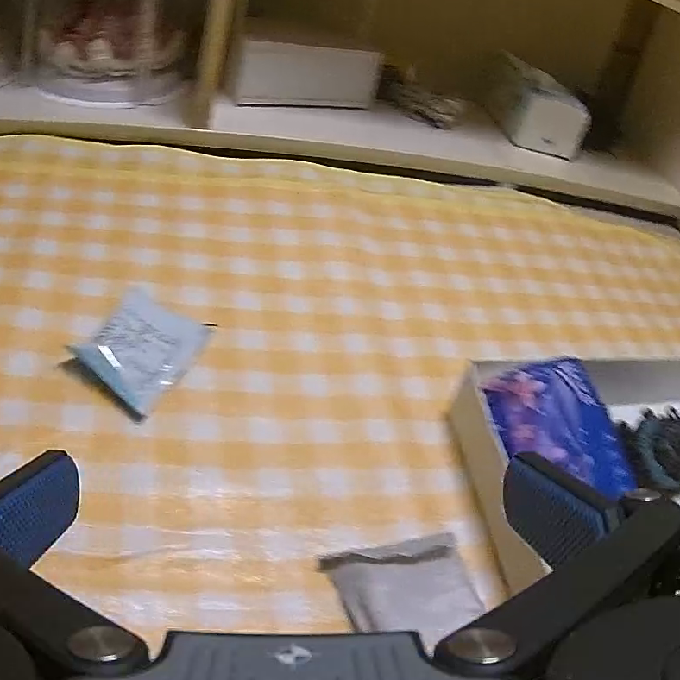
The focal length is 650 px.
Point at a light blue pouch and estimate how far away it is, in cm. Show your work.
Position in the image: (138, 350)
Edges: (111, 314), (180, 380)
Size in pixels = sqrt((180 - 111)**2 + (380 - 314)**2) = 95 px
Real size ~ 6.6 cm
Distance from the camera = focal length * real size / size in pixels = 650 * 6.6 / 95 = 45.2 cm
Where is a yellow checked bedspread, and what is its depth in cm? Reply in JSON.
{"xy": [205, 238], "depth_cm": 53.3}
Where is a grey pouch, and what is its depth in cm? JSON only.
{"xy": [404, 582], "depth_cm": 32.9}
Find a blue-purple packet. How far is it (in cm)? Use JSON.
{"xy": [556, 418], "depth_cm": 37.6}
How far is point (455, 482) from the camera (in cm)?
40.9
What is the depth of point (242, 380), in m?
0.433
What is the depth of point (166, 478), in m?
0.362
